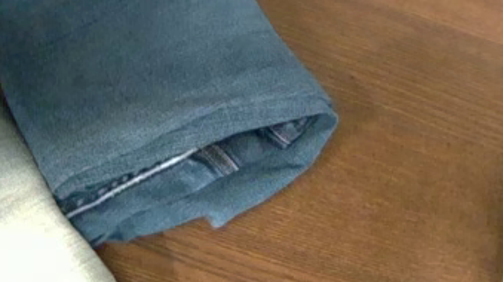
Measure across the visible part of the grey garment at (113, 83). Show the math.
True size ≈ 18.1 cm
Endpoints: (21, 130), (260, 11)
Apparent size = √((260 − 21)² + (130 − 11)²) = 267 px
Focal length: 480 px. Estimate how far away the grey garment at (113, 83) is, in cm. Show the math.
Depth = focal length × true size / apparent size = 480 × 18.1 / 267 = 32.5 cm
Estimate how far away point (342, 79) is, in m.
0.395
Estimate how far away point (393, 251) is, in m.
0.347
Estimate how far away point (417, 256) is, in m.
0.348
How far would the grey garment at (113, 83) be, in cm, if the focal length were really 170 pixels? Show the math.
Depth = focal length × true size / apparent size = 170 × 18.1 / 267 = 11.5 cm
